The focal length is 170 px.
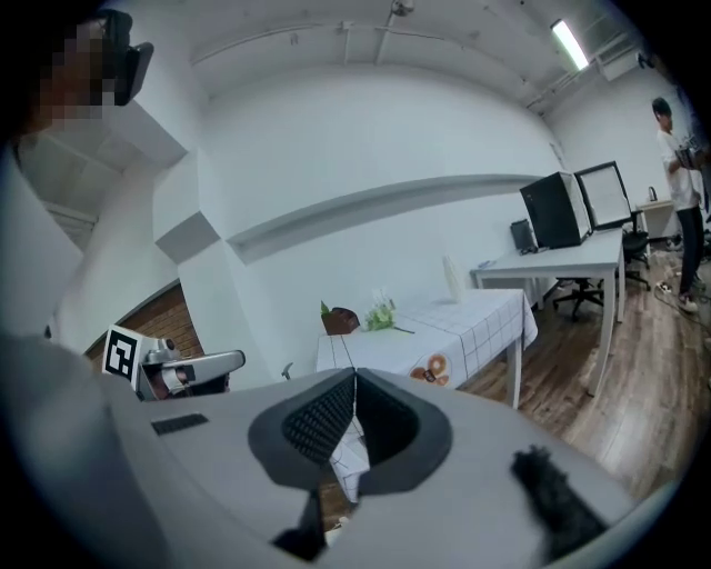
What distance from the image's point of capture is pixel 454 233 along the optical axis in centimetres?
117.5

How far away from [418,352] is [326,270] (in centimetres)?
78.4

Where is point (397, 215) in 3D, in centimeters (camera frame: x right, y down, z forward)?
(28.2, -47.8, 111.0)

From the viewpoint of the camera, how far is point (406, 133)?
3.176ft

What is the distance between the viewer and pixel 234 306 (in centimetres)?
81.4

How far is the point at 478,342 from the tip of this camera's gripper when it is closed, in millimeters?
495

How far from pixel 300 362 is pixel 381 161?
1442 mm

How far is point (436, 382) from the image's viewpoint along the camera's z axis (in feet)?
1.232

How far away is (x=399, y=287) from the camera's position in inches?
44.26

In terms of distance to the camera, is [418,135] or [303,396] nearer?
[303,396]

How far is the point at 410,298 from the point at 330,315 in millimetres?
559

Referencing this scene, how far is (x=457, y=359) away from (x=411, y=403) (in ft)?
1.443

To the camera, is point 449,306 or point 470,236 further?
point 470,236

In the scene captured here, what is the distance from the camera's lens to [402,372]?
0.367 meters

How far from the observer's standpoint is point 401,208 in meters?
1.113

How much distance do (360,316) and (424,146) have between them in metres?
1.327

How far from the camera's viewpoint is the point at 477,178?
112.9 cm

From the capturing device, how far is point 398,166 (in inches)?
37.61

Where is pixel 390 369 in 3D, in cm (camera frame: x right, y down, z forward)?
(8.4, 21.7, 39.0)

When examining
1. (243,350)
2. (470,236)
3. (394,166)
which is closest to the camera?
(243,350)

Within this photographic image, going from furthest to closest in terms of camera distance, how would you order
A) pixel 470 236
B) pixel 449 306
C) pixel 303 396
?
pixel 470 236 > pixel 449 306 > pixel 303 396

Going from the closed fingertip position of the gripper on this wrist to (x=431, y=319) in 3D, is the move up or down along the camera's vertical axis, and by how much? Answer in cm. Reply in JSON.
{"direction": "down", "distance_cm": 8.6}

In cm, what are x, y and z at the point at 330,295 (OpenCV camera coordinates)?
(-17.0, 7.6, 106.6)

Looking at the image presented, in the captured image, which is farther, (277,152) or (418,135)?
(418,135)

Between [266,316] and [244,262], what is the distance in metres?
0.380

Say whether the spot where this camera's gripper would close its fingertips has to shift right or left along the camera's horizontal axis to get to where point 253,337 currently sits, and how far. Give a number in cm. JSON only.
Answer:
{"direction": "left", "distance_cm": 57.0}

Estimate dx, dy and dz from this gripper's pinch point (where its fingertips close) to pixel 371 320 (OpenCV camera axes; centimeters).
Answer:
(7.1, 11.1, 61.5)
